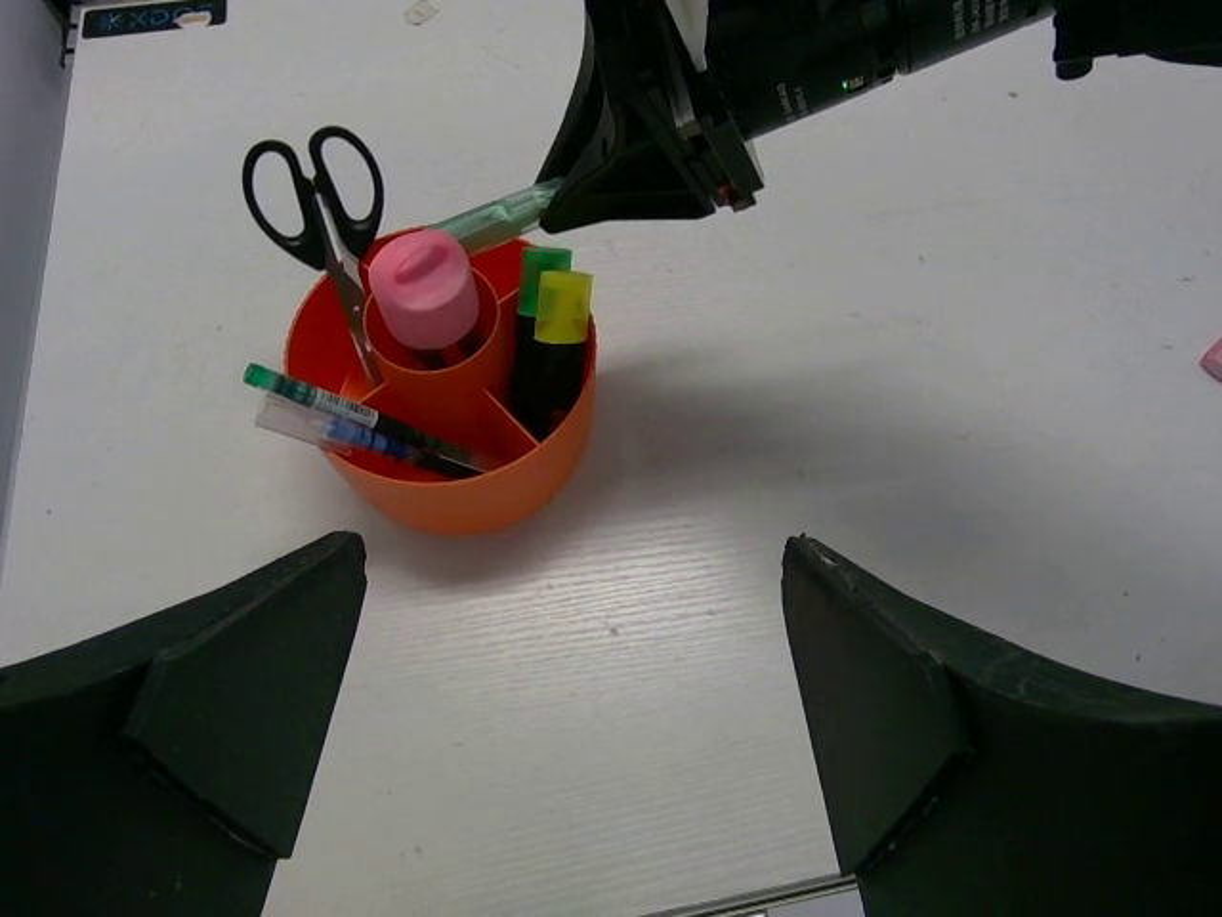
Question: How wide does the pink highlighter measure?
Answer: 4cm.

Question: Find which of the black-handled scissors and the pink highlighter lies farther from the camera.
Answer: The black-handled scissors.

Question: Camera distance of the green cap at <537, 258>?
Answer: 35cm.

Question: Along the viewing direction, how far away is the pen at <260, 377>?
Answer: 32cm.

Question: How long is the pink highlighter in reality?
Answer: 6cm.

